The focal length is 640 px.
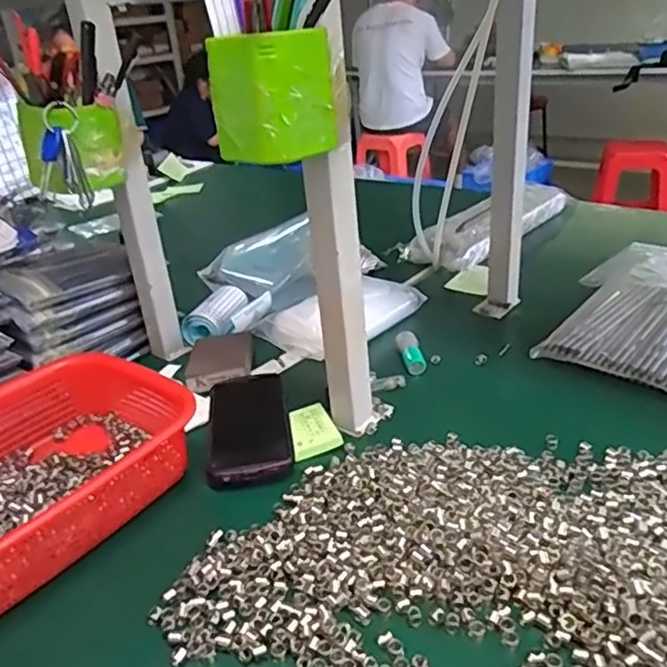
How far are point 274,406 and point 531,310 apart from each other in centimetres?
38.8

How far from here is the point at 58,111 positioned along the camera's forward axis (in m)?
0.620

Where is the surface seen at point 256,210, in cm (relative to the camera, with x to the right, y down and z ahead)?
(-24.3, -39.0, 203.6)

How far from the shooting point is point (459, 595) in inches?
17.41

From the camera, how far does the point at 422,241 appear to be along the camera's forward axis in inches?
40.47

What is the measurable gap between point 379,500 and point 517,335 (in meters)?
0.369

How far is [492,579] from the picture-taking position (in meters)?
0.445

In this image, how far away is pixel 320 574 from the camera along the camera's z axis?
0.466 meters

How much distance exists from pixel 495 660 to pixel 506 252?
0.543 meters

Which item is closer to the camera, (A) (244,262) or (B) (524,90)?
(B) (524,90)

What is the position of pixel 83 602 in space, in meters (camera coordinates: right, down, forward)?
(-0.187, 0.201, 0.478)

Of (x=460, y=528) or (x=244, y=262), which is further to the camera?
(x=244, y=262)

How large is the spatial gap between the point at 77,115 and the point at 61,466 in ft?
1.089

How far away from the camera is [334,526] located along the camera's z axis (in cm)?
50.3

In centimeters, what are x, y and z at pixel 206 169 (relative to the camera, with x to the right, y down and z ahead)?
(-37.9, -48.6, 191.1)

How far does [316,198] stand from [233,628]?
327mm

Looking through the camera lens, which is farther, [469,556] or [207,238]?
[207,238]

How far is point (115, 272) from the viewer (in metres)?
0.790

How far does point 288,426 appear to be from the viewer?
2.066ft

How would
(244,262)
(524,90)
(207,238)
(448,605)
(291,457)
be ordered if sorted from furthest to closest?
(207,238) > (244,262) > (524,90) > (291,457) > (448,605)

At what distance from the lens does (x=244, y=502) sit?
1.835ft

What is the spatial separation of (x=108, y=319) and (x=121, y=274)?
0.057 meters

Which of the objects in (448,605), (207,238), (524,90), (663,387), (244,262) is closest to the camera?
(448,605)
